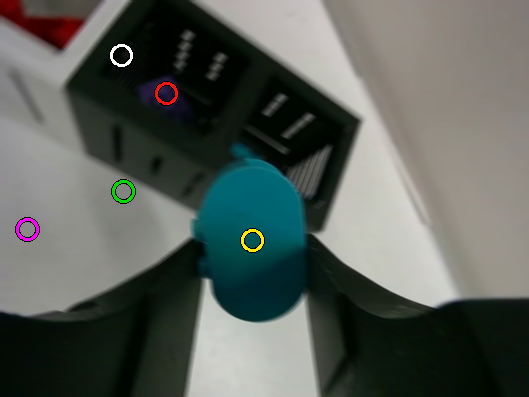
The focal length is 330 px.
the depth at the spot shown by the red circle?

29.6 cm

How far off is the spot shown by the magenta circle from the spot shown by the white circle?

17.0 cm

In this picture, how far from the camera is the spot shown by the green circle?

30.9 cm

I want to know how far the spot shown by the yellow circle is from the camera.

12.3 cm

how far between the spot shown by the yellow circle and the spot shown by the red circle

22.4 cm

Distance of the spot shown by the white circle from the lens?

21.5 cm

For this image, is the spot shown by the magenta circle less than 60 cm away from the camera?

Yes

